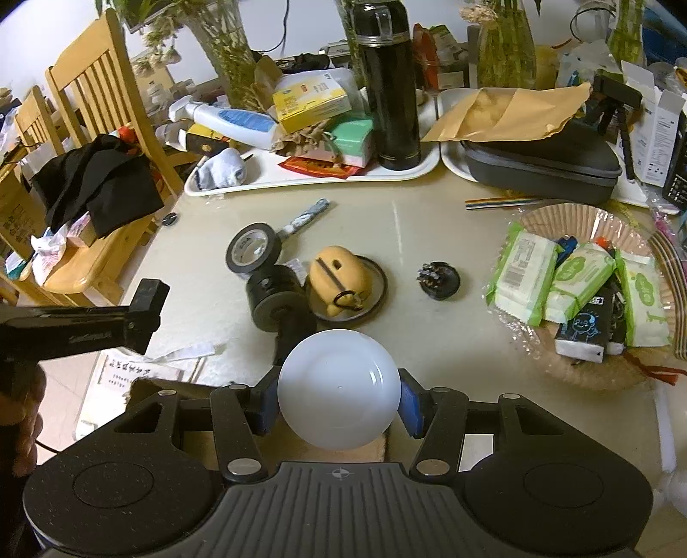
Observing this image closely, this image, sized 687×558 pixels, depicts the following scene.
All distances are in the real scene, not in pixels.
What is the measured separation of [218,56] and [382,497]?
0.63 m

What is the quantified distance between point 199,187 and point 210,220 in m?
0.06

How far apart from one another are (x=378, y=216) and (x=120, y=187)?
0.60 m

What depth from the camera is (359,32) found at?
26.1cm

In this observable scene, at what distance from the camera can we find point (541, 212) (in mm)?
301

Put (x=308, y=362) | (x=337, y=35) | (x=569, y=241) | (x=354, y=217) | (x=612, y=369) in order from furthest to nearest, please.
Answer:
1. (x=337, y=35)
2. (x=354, y=217)
3. (x=569, y=241)
4. (x=612, y=369)
5. (x=308, y=362)

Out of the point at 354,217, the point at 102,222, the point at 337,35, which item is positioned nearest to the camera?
the point at 354,217

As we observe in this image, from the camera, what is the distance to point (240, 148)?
1.751 feet

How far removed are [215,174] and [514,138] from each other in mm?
422

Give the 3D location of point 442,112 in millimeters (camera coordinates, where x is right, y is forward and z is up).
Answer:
(174, 463, 316)

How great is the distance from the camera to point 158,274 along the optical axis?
42.5cm

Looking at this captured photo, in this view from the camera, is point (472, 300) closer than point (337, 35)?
Yes

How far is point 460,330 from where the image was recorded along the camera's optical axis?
0.29 m

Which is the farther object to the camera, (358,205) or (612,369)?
(358,205)

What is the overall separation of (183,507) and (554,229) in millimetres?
392

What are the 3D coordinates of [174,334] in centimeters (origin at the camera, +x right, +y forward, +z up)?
(-20.4, 36.1, -4.4)

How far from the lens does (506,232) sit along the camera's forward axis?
333mm

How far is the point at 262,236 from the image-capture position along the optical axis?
0.39m

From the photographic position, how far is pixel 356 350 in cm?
12.3

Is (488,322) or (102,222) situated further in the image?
(102,222)

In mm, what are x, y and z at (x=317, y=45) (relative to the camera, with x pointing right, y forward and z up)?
(-71, 789, 804)

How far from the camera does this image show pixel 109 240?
0.56m

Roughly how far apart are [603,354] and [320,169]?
0.42 m
